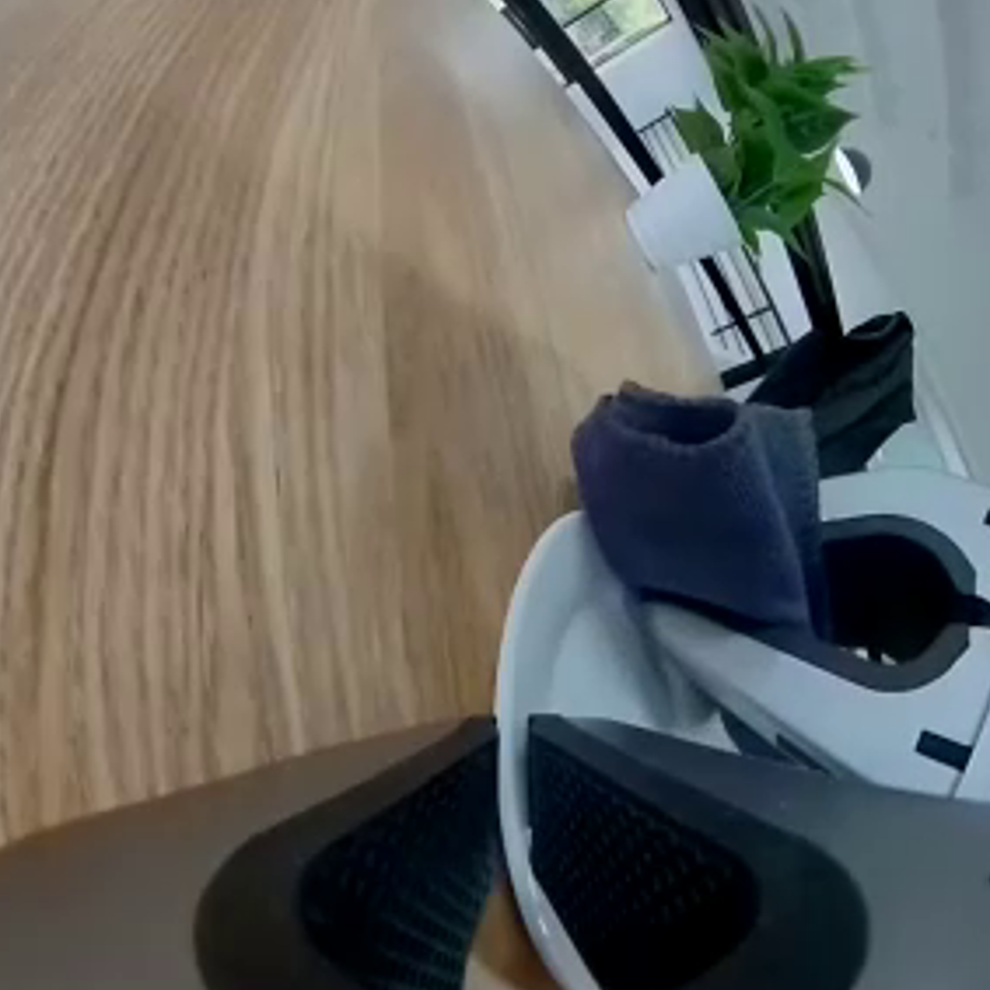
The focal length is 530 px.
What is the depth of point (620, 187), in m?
0.56
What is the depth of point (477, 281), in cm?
18.5
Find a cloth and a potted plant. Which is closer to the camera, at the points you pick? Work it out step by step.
Cloth: at (697, 498), depth ≈ 12.2 cm
Potted plant: at (767, 162), depth ≈ 41.5 cm
Comparison: 12.2 < 41.5
Closer to the camera: cloth
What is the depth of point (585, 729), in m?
0.10
